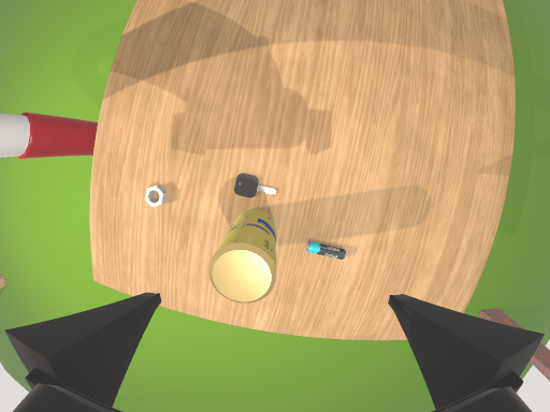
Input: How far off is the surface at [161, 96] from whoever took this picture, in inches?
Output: Estimated at 10.7 inches.
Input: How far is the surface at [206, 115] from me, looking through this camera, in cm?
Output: Depth: 27.8 centimeters.
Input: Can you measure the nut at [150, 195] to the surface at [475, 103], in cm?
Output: Around 51.5 centimeters, point to point.
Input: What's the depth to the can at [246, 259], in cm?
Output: Around 17.1 centimeters.
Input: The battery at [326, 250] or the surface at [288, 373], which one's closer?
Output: It looks like the battery at [326, 250] is nearer.
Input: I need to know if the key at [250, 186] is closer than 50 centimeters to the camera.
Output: yep
